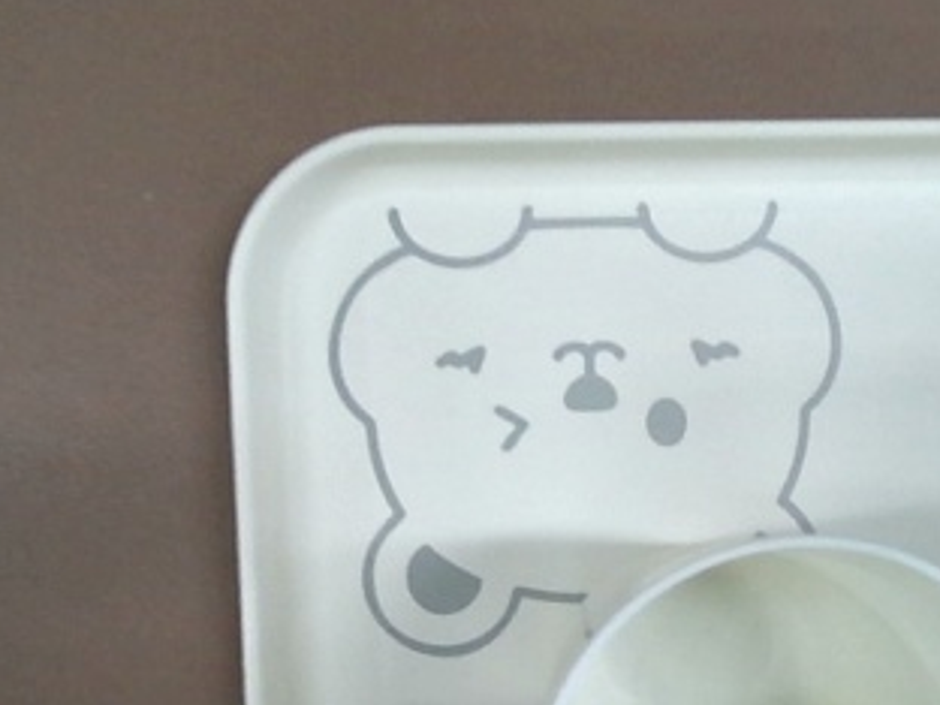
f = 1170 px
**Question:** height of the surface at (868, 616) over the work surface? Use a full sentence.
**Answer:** The surface at (868, 616) is 0.7 inches above the work surface.

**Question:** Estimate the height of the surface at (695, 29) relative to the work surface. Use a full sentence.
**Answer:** Measured up from the work surface, the surface at (695, 29) is at 0.0 inches.

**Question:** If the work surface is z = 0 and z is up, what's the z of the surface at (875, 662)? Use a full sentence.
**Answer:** The surface at (875, 662) is 0.7 inches above the work surface.

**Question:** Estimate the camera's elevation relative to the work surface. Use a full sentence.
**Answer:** The camera is 9.4 inches above the work surface.

